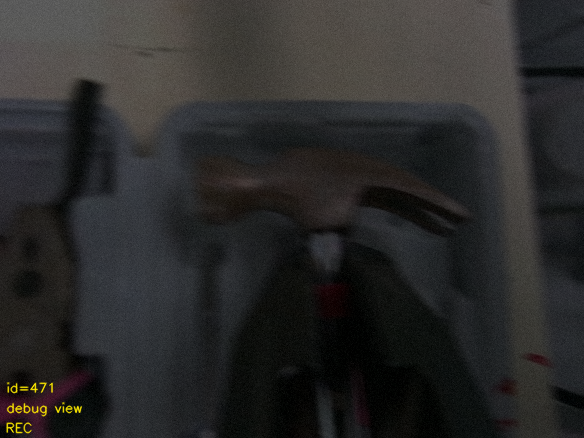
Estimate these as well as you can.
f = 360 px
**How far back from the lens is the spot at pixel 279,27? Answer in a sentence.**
I'd say 5.7 inches.

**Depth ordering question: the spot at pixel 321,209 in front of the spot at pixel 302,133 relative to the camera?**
yes

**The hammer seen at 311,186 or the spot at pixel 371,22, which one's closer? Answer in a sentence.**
The hammer seen at 311,186 is nearer.

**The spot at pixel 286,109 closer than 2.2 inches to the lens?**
no

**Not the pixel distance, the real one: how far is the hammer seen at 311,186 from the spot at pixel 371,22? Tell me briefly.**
Best guess: 3.6 inches.

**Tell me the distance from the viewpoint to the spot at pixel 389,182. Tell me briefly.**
About 3.8 inches.

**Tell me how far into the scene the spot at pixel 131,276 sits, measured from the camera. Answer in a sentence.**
It's roughly 4.6 inches from the lens.

